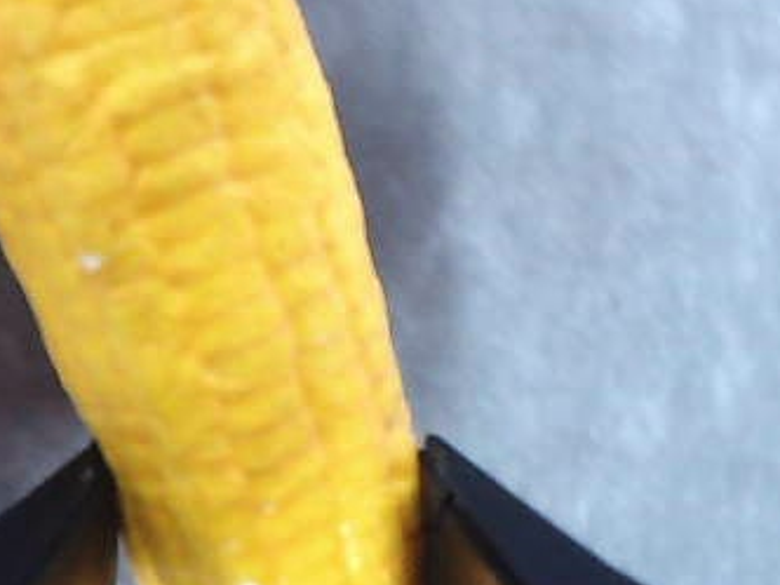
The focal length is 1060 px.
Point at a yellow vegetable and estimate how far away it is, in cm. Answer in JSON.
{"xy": [160, 163], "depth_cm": 10.6}
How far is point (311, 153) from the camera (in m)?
0.112
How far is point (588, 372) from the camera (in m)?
0.185
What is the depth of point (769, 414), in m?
0.200
